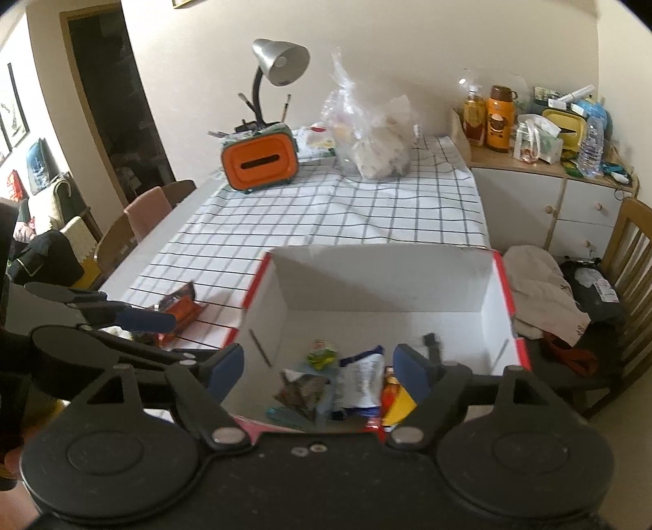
Input: I'd like the distance from the camera to pixel (168, 95).
[A] 102 cm [B] 399 cm [C] 202 cm [D] 786 cm
Output: A
Input: I'd like the distance from the camera to the cluttered sideboard at (537, 183).
[A] 30 cm [B] 14 cm [C] 62 cm
Output: C
Input: I'd like the distance from the camera to pixel (440, 277).
[A] 34 cm [B] 8 cm [C] 16 cm
Output: A
Input: I'd like the distance from the camera to pixel (210, 372).
[A] 46 cm [B] 21 cm [C] 10 cm [D] 99 cm
Output: C
Input: I'd like the distance from the camera to pixel (379, 173).
[A] 67 cm [B] 43 cm
Output: A
Input: I'd like the distance from the camera to pixel (242, 271).
[A] 27 cm [B] 52 cm
Output: B
Input: How far into the scene is pixel (259, 213), counting from the camera?
[A] 21 cm [B] 37 cm [C] 67 cm
Output: C
Input: What's the z-distance of pixel (251, 319) from the camera?
[A] 32 cm [B] 137 cm [C] 285 cm [D] 66 cm
Output: A
